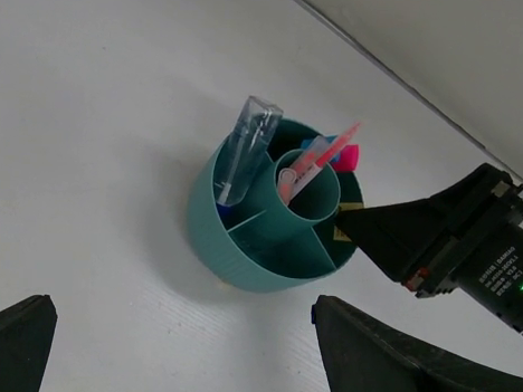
**Question:** Depth estimate for the round teal plastic organiser cup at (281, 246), please. (Unit: centimeters)
**Answer:** 40.0

**Question:** In which direction and by how much should the end effector translate sideways to align with the round teal plastic organiser cup? (Unit: centimeters)
**Answer:** 8.0 right

